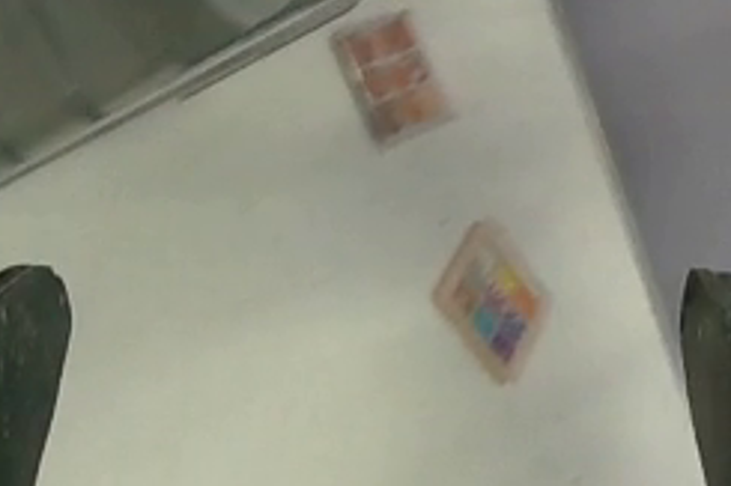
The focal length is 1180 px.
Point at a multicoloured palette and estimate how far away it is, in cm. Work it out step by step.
Pixel: (487, 293)
Opposite edges: (456, 250), (530, 348)
Apparent size = sqrt((530 - 456)**2 + (348 - 250)**2) = 123 px
Real size ~ 7.6 cm
Distance from the camera = focal length * real size / apparent size = 1180 * 7.6 / 123 = 72.9 cm
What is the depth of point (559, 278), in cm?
74.2
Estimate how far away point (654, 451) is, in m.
0.764
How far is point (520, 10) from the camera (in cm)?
80.1
